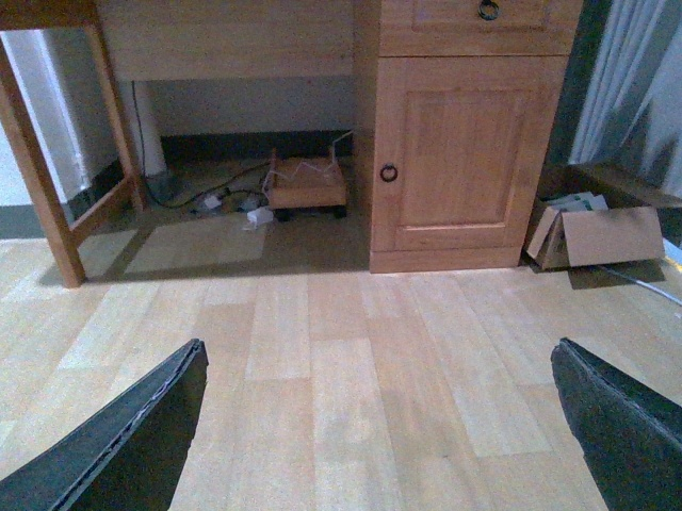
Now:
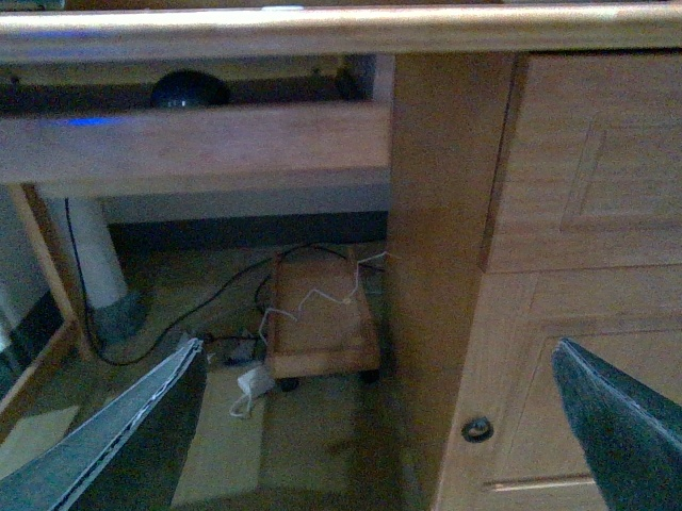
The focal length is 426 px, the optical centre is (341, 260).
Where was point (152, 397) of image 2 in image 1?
on the gripper
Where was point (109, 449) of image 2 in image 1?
on the gripper
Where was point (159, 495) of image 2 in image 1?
on the gripper
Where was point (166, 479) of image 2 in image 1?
on the gripper
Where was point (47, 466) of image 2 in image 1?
on the gripper
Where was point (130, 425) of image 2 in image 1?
on the gripper
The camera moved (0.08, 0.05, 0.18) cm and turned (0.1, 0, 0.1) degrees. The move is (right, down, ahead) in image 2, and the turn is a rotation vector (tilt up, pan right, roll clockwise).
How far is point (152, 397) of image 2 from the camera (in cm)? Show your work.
Match in image 1: it moves with the camera, so can't triangulate
Estimated depth ~ 7.8 cm
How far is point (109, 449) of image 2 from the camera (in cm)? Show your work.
Match in image 1: it moves with the camera, so can't triangulate
Estimated depth ~ 6.6 cm
